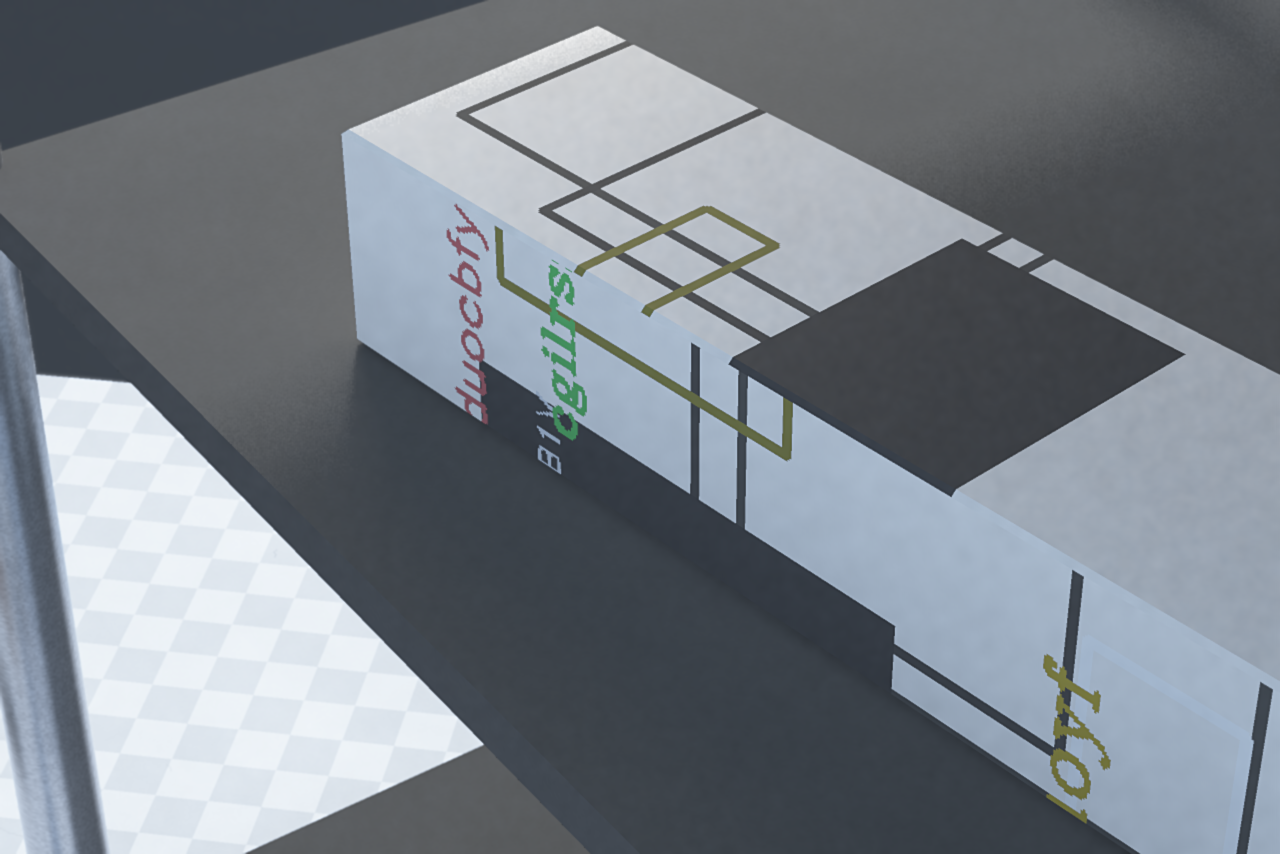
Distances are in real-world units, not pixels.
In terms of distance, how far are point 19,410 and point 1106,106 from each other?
0.654 feet

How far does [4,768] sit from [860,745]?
329 mm

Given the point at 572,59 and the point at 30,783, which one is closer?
the point at 572,59

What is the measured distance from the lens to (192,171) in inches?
18.87

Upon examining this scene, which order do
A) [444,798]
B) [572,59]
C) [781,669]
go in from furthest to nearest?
[444,798] > [572,59] > [781,669]

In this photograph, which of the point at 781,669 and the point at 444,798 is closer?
the point at 781,669

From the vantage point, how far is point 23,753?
0.548 meters

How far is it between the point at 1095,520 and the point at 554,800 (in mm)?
78

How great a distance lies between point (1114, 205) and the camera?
18.43 inches

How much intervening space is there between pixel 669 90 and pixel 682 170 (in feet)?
0.079

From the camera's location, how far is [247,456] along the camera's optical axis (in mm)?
412

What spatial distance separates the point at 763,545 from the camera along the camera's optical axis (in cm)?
37.5

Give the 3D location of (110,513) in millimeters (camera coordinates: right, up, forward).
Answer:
(-134, -22, 716)

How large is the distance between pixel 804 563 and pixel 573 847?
0.248 metres

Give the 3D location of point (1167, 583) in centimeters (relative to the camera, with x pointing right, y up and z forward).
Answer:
(6.1, -1.8, 32.5)

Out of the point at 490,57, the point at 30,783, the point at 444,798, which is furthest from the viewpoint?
the point at 444,798

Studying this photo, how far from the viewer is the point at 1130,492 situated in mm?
340

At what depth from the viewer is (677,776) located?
1.164 ft

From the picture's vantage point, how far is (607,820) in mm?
348

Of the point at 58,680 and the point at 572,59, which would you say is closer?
the point at 572,59

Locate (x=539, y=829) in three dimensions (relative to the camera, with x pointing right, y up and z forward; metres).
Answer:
(-0.022, -0.086, 0.608)

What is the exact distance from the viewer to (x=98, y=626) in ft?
2.228

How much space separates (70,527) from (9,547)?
0.642 feet
